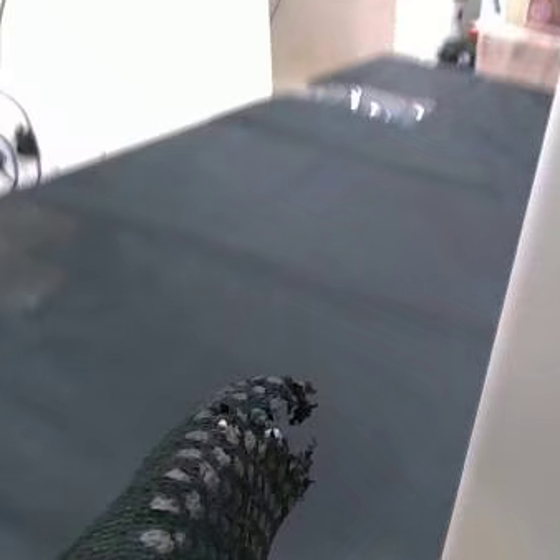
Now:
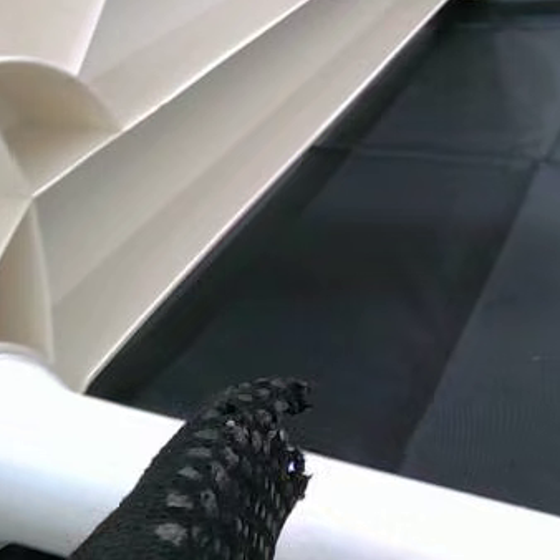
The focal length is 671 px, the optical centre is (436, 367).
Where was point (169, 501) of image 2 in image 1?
on the gripper
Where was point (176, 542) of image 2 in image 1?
on the gripper
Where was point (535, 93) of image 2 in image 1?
out of view
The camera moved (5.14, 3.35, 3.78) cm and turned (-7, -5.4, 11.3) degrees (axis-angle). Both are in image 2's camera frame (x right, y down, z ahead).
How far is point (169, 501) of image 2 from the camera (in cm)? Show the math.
Match in image 1: it moves with the camera, so can't triangulate
Estimated depth ≈ 6.8 cm
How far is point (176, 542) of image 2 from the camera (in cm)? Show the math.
Match in image 1: it moves with the camera, so can't triangulate
Estimated depth ≈ 6.5 cm
